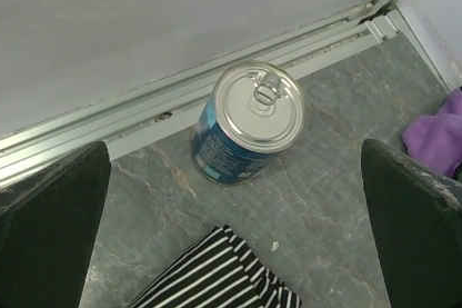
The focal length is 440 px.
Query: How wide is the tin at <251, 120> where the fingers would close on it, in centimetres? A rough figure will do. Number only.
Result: 8
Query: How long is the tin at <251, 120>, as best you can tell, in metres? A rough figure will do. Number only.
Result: 0.13
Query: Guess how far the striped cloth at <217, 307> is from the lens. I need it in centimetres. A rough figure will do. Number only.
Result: 36
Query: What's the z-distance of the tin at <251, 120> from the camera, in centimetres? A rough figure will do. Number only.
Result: 36
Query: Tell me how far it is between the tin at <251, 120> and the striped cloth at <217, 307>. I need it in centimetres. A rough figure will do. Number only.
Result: 16
